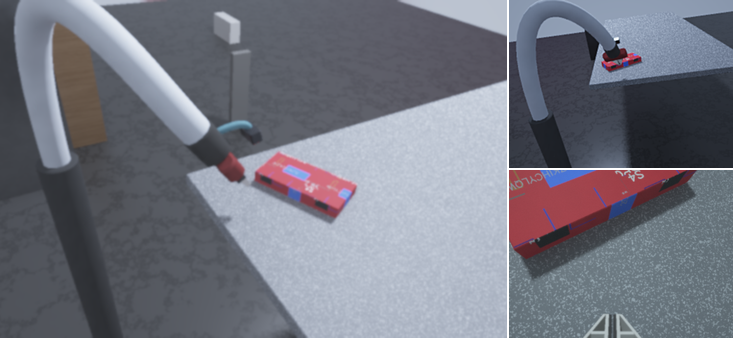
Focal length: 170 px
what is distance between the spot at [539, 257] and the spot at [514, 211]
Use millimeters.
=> 45mm
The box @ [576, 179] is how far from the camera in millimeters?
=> 153mm
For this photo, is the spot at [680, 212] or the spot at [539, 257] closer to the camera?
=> The spot at [539, 257]
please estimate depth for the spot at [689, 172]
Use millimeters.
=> 191mm
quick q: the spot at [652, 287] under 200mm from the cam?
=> Yep
